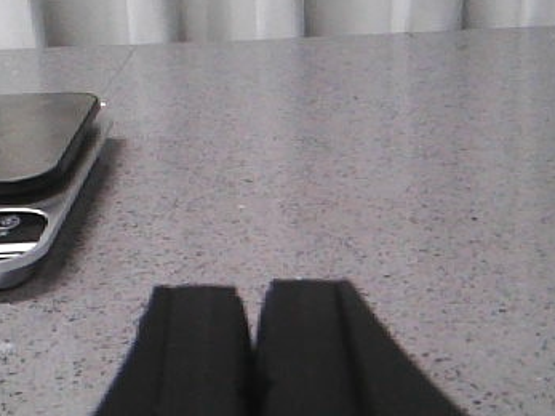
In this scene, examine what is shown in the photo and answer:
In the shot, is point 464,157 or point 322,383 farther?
point 464,157

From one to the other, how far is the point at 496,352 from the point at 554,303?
4.5cm

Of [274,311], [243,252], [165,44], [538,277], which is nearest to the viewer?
[274,311]

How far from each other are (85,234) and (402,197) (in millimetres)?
168

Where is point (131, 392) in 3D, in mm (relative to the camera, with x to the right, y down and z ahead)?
(-16, 20, 87)

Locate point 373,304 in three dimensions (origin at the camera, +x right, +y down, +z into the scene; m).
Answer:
(0.039, 0.039, 0.334)

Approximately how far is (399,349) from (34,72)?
0.659 metres

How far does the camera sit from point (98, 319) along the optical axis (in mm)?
328

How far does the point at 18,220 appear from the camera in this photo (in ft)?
1.200

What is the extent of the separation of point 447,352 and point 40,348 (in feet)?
0.510

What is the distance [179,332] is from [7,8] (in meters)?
0.751

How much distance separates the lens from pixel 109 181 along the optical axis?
45.8 centimetres

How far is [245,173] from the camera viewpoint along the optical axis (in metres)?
0.466

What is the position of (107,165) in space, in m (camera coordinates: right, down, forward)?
(-0.105, -0.026, 0.482)

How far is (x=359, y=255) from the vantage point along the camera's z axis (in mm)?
372

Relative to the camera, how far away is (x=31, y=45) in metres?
0.782

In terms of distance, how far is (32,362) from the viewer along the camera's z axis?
0.996 ft

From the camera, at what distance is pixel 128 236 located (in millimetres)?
396

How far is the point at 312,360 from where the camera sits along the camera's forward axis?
0.312 ft

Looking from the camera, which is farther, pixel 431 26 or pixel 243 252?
pixel 431 26

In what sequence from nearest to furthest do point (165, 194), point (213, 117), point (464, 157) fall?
point (165, 194) < point (464, 157) < point (213, 117)

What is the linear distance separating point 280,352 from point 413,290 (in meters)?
0.254

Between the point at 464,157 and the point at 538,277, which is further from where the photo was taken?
the point at 464,157
